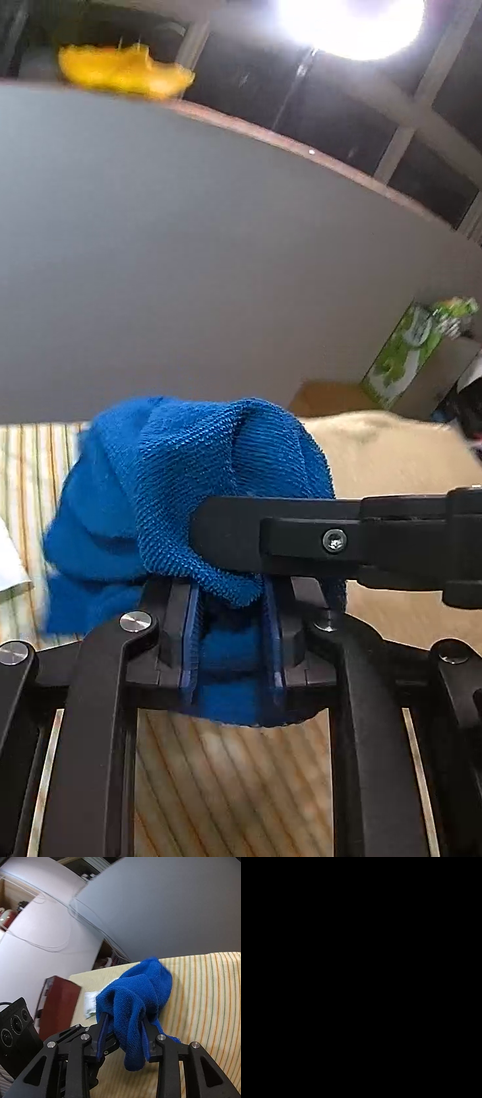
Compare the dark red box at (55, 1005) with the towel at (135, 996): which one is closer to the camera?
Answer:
The towel
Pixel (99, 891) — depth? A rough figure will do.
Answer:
About 41 centimeters
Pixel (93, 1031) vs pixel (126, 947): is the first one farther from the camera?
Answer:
No
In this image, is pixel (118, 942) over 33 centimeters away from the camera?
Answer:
Yes
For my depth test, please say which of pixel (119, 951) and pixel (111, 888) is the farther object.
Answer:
Pixel (119, 951)
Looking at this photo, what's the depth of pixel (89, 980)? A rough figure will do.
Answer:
About 35 centimeters
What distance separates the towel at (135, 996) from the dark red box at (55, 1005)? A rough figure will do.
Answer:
About 28 centimeters
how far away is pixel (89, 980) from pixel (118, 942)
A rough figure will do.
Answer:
About 47 centimeters
